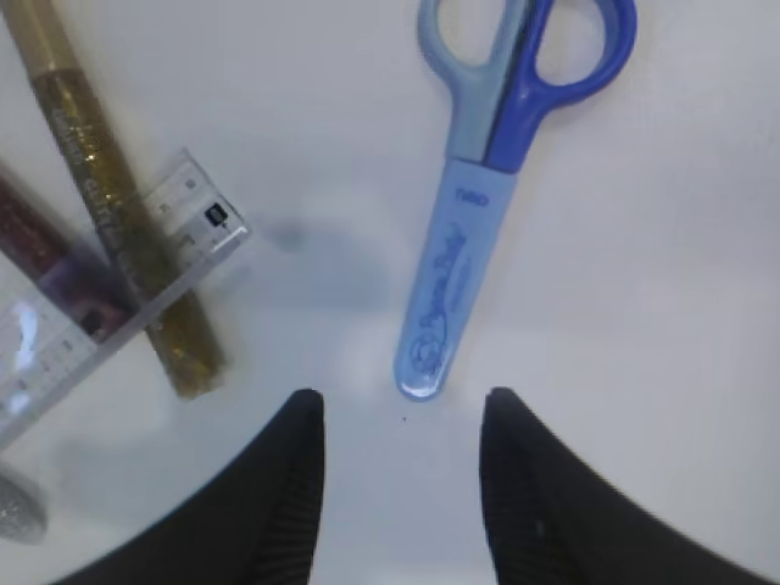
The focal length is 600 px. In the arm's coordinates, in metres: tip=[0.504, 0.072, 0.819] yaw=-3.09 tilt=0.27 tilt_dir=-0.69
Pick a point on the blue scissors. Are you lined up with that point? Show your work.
Blue scissors: at (502, 96)
Spot straight below the gripper: (436, 367)
Gap right in the image ~ 0.015 m
Gap up in the image ~ 0.073 m
Image right, in the arm's axes = (cos(yaw), sin(yaw)) = (cos(-3.09), sin(-3.09)) = (-0.999, -0.052)
Image up, in the arm's axes = (-sin(yaw), cos(yaw)) = (0.052, -0.999)
Move = gap right * image right + gap up * image up = 0.015 * (-0.999, -0.052) + 0.073 * (0.052, -0.999) = (-0.011, -0.074) m
New position = tip + move = (0.504, 0.072) + (-0.011, -0.074) = (0.493, -0.002) m
Length of the move = sqrt((-0.011)**2 + (-0.074)**2) = 0.075 m
Lined up (within 0.02 m)? 0.075 >= 0.02, so no
